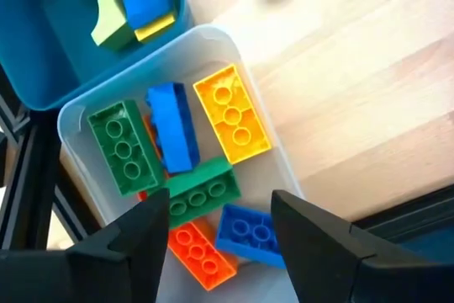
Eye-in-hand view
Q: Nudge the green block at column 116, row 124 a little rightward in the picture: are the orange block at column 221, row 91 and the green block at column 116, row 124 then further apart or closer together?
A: Closer together.
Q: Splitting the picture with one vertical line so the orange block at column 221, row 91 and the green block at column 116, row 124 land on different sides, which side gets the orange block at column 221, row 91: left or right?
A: Right.
